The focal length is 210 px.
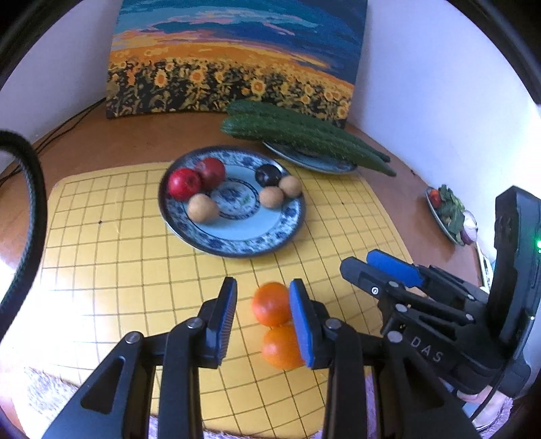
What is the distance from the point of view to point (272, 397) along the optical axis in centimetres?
11.8

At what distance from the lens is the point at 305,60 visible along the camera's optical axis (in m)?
0.291

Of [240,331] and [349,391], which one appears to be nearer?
[349,391]

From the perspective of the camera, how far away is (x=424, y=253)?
0.261m

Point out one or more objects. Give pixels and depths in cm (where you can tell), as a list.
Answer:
- salad dish [446, 213]
- yellow grid mat [118, 236]: 15.5 cm
- blue-patterned plate [236, 236]: 18.4 cm
- dark plum [267, 174]: 20.9 cm

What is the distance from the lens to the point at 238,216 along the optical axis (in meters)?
0.197

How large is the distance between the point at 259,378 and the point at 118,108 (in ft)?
1.382

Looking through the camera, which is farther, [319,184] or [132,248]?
[319,184]

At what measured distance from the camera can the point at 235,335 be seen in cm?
14.0

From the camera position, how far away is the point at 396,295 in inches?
3.88

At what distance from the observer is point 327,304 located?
0.174m

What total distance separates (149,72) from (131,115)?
8.3cm

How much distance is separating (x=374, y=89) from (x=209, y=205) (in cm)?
51.9

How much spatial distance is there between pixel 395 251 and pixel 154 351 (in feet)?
0.939

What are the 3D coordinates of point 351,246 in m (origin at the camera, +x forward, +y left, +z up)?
(0.220, -0.103, -0.019)

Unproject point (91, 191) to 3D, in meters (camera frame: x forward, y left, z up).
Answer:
(0.169, 0.189, 0.043)

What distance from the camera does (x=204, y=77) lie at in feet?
0.884

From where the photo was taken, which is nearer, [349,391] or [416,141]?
[349,391]
